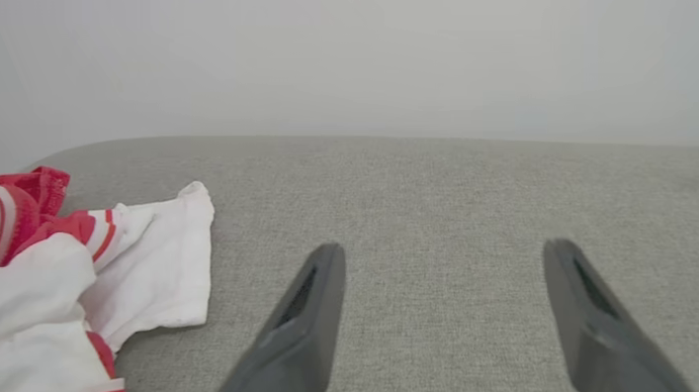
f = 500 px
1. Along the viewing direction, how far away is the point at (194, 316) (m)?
That's 0.273 metres.
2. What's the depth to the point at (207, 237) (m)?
Around 0.328 metres.
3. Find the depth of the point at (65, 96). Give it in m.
Roughly 0.659 metres.
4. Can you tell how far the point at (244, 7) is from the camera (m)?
That's 0.567 metres.
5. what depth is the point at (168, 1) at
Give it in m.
Roughly 0.574 metres from the viewpoint.
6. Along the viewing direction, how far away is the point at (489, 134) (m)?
0.615 metres, roughly.
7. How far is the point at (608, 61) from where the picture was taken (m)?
Maybe 0.551 metres.
